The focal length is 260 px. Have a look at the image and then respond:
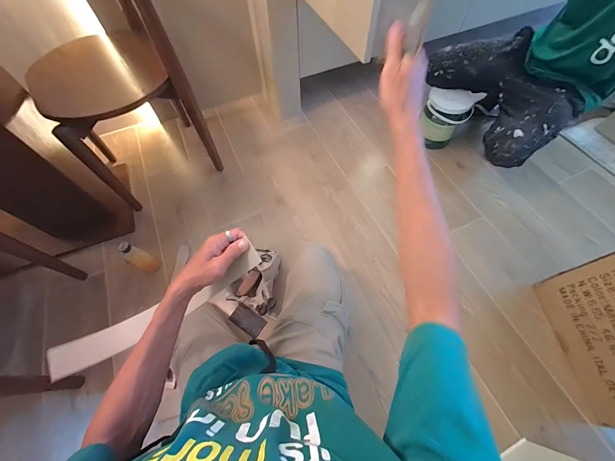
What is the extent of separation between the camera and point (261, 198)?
3.756ft

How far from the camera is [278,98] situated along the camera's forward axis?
1331 mm

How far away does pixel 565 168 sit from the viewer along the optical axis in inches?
48.81

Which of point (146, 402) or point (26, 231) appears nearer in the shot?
point (146, 402)

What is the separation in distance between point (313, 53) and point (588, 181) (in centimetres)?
137.1

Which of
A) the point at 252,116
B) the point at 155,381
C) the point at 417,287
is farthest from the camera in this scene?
the point at 252,116

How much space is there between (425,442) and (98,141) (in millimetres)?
1722

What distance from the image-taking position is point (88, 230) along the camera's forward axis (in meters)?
1.46

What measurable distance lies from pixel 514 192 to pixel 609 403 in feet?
2.53

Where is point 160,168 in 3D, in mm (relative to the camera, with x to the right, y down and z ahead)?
(-734, -312, 1310)

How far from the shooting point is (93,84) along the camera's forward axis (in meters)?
1.23

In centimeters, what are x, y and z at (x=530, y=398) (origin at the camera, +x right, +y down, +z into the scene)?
(68.2, 51.3, 80.2)

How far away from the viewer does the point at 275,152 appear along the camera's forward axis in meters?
1.29

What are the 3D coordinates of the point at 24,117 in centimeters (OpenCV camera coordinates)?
(-86.1, -34.6, 79.8)

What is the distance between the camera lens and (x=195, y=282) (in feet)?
1.31

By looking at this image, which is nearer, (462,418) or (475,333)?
(462,418)

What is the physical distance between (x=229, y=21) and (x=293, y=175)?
82.4 centimetres

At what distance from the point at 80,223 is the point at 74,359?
1.28 m

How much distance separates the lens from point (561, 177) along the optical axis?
1238 millimetres

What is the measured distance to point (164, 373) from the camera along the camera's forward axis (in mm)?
406

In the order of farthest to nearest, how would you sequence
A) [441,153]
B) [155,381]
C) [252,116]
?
1. [252,116]
2. [441,153]
3. [155,381]

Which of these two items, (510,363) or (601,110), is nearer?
(510,363)

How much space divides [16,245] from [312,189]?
979mm
